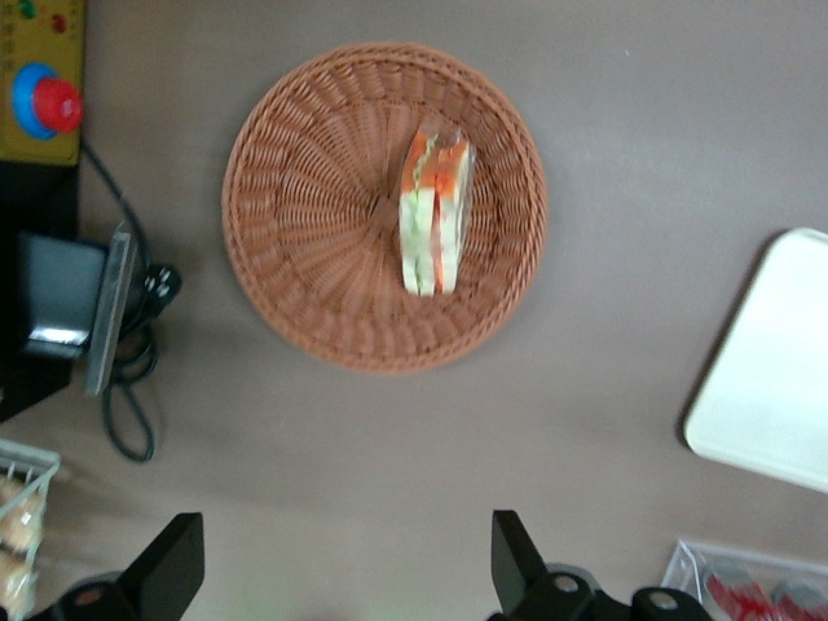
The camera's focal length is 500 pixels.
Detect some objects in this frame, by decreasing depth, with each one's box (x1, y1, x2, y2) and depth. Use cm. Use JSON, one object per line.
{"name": "clear plastic container", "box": [661, 539, 828, 621], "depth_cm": 58.5}
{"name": "white plastic tray", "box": [684, 229, 828, 493], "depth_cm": 56.3}
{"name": "brown wicker basket", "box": [223, 43, 546, 373], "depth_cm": 48.7}
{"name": "wrapped sandwich", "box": [400, 128, 475, 296], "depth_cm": 38.1}

